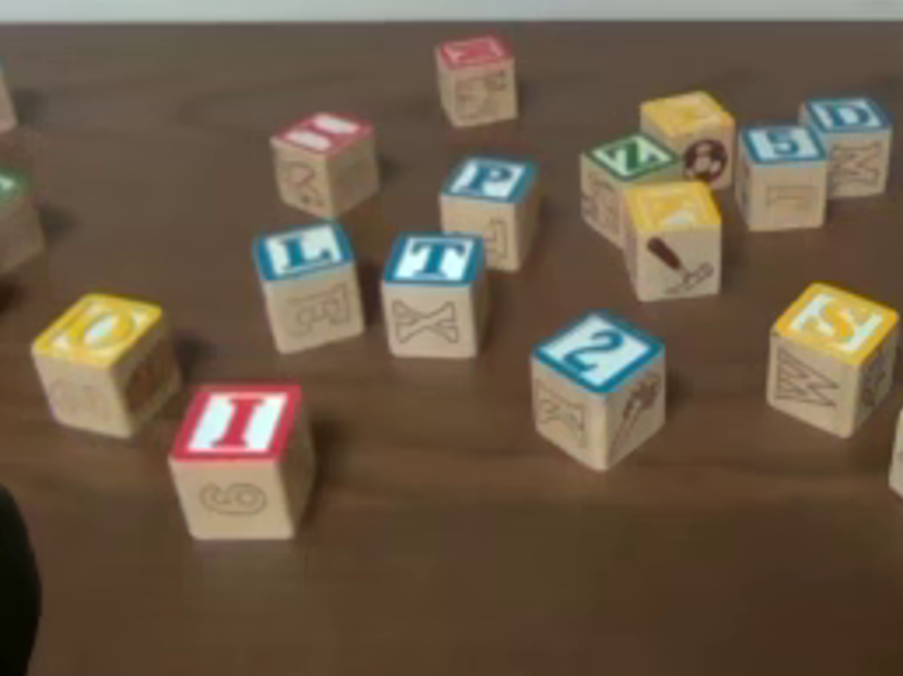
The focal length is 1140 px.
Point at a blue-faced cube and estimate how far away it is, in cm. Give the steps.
Position in the image: (435, 267)
Edges: (435, 236), (435, 355)
Size in pixels = 355 - 236 = 119 px
True size ≈ 4.0 cm
Distance = focal length * true size / size in pixels = 1140 * 4.0 / 119 = 38.3 cm
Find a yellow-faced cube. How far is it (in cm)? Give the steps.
Position in the image: (831, 362)
Edges: (810, 422), (852, 295)
Size in pixels = sqrt((852 - 810)^2 + (422 - 295)^2) = 134 px
True size ≈ 4.1 cm
Distance = focal length * true size / size in pixels = 1140 * 4.1 / 134 = 34.9 cm
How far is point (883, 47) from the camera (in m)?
0.593
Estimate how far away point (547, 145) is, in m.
0.509
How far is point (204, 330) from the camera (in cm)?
39.7
